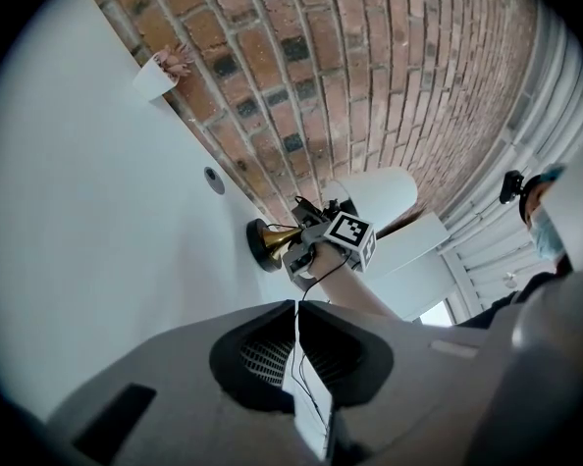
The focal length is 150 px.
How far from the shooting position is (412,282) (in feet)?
6.122

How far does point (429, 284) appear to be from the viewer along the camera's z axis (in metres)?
1.762

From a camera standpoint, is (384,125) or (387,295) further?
(387,295)

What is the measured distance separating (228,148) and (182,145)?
0.353 feet

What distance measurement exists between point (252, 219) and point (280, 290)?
0.651 ft

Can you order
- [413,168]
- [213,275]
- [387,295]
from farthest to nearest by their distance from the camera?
[387,295], [413,168], [213,275]

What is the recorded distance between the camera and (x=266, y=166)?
0.347 m

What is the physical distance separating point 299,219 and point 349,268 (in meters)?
0.141

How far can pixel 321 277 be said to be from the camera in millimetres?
241

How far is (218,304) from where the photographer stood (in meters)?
0.160

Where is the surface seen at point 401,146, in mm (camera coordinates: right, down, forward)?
(381, -300, 393)

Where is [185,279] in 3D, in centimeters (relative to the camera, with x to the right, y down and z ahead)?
(-10.9, 4.8, 13.3)

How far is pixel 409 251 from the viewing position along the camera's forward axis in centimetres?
95.4

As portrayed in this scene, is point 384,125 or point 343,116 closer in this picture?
point 343,116

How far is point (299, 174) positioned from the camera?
1.310 feet

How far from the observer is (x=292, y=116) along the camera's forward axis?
25.8 centimetres

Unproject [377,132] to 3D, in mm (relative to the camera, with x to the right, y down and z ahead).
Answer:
(241, -284, 333)

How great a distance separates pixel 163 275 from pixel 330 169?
0.448 metres

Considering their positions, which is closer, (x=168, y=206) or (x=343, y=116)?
(x=168, y=206)

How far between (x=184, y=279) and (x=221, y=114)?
0.279 meters

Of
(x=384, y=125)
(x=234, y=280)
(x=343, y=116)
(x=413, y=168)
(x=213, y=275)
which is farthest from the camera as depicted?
(x=413, y=168)

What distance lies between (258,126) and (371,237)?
30.3 cm

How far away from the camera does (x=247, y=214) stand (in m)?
0.361
